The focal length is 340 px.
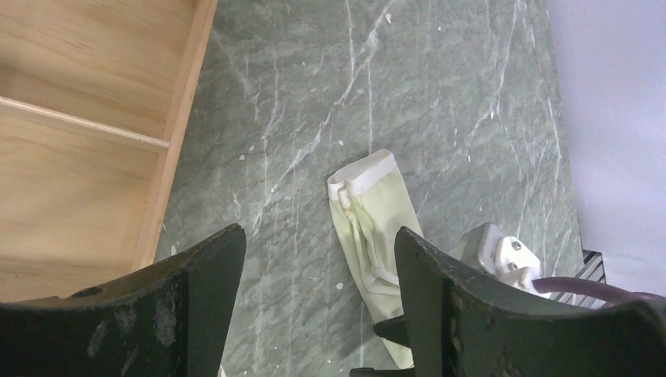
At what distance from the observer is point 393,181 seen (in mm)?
332

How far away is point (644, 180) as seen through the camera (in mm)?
534

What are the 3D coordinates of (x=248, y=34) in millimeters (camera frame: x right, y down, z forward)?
(-65, -121, 262)

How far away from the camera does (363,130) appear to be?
32.4cm

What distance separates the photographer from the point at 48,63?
19.4 centimetres

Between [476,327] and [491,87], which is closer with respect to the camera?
[476,327]

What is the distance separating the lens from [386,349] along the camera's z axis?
34.5 centimetres

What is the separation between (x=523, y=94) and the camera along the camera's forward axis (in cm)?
47.8

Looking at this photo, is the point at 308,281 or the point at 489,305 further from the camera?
the point at 308,281

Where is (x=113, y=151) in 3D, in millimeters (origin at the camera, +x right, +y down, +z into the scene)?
(-138, -24, 212)

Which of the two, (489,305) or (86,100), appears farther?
(86,100)

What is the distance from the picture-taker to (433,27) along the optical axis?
375 millimetres

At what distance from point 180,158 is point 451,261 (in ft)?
0.663

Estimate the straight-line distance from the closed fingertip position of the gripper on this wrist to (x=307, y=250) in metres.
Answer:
0.149

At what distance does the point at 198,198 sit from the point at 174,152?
61mm

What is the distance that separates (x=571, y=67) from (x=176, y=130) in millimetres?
630

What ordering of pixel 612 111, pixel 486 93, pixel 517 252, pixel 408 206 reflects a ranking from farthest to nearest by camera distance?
pixel 612 111, pixel 486 93, pixel 408 206, pixel 517 252

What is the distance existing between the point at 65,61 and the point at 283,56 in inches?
5.76

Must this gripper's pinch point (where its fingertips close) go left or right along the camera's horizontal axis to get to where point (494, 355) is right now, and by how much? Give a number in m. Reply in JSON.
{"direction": "right", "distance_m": 0.035}

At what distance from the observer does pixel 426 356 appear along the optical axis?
0.323ft

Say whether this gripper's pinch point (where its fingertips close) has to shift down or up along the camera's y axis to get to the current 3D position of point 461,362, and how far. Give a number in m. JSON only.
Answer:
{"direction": "down", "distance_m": 0.020}

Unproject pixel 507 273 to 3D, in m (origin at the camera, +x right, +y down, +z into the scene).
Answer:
(0.097, 0.046, 0.186)

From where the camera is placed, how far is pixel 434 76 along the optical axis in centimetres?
37.7

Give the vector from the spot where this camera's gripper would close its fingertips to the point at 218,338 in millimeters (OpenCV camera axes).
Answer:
(-33, 33, -33)

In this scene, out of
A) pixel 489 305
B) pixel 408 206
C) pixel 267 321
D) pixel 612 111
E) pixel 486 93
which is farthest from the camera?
pixel 612 111

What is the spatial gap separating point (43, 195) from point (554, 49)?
651mm

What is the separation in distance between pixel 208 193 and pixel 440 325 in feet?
0.665
